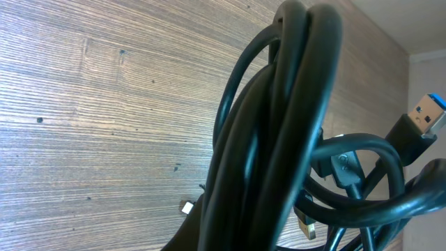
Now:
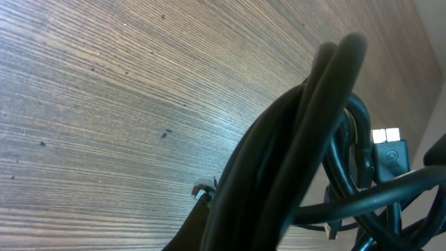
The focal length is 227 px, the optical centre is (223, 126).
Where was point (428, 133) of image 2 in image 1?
[411, 103]
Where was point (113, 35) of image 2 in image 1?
[121, 105]
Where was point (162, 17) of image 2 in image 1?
[152, 81]
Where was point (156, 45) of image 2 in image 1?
[153, 103]
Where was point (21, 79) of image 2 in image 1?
[67, 155]
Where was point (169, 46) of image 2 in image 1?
[163, 100]
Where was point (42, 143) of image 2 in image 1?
[88, 198]
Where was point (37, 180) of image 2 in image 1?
[91, 227]
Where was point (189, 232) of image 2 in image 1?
on the gripper
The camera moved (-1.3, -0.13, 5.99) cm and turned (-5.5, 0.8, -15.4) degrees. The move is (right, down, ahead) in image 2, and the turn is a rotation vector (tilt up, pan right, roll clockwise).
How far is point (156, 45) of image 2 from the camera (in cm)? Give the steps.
Same point in image 1: (153, 103)
Lens distortion: small
Without the rotation = (153, 103) rotated by (5.5, -0.8, 15.4) degrees = (160, 62)
Shift in y = 62 - 45 = 17 px
Pixels from centre = 62 - 126 = -64 px
Depth = (focal length * move down - pixels from centre * move ahead) / shift = (227 * (-0.13) - (-64) * 5.99) / 17 = (-29.51 - (-383.36)) / 17 = 353.85 / 17 = 20.8 cm
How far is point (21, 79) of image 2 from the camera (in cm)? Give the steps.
Same point in image 1: (67, 155)
Lens distortion: small
Without the rotation = (67, 155) rotated by (5.5, -0.8, 15.4) degrees = (63, 90)
Shift in x = 63 - 21 = 42 px
Pixels from centre = 63 - 223 = -160 px
Depth = (focal length * move right - pixels from centre * move ahead) / shift = (227 * (-1.3) - (-160) * 5.99) / 42 = (-295.1 - (-958.4)) / 42 = 663.3 / 42 = 15.8 cm
